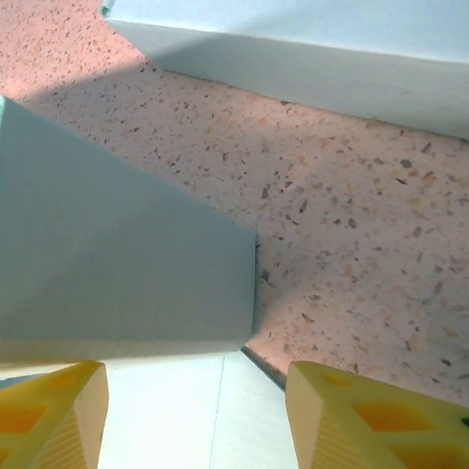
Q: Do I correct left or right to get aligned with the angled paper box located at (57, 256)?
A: left
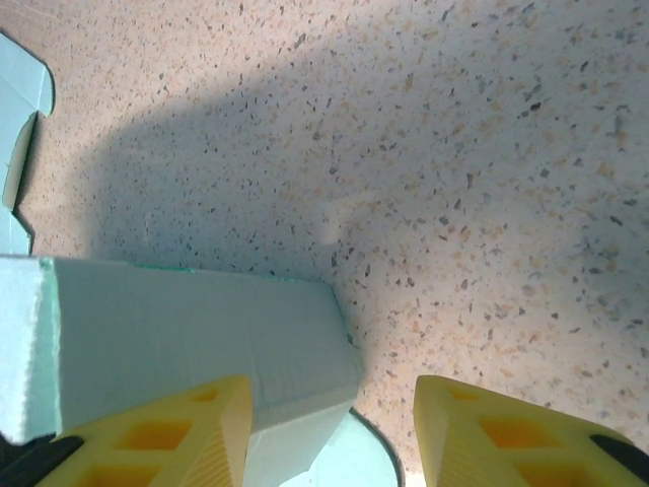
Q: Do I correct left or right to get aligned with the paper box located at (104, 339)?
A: left
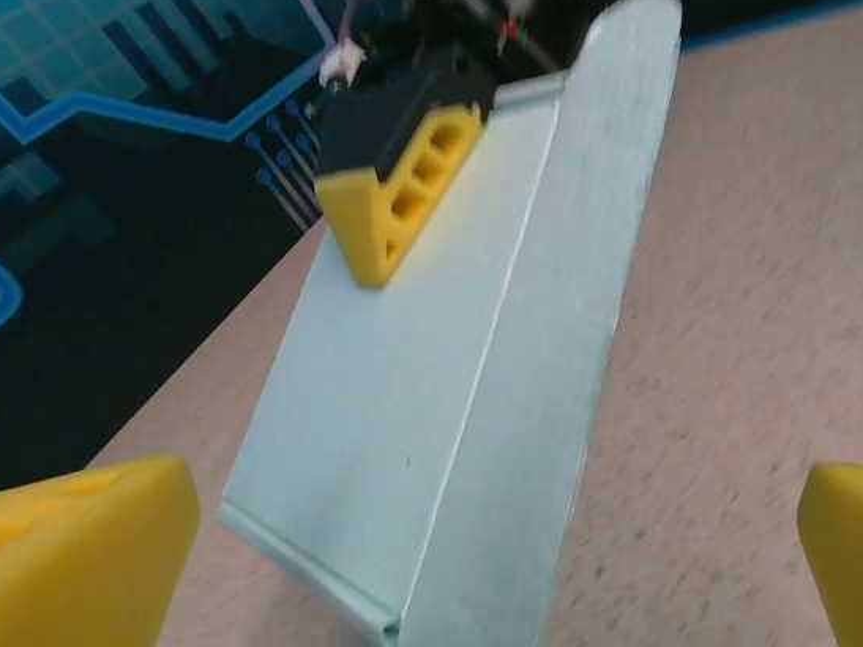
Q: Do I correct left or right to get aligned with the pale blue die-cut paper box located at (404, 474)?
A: left
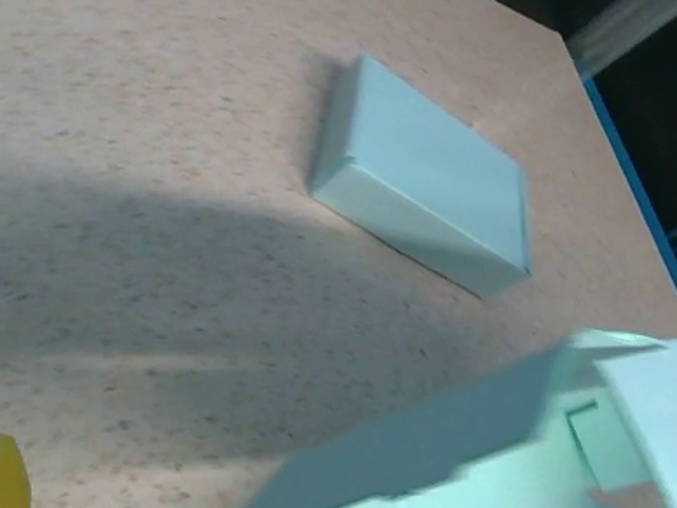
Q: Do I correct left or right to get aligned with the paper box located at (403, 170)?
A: right
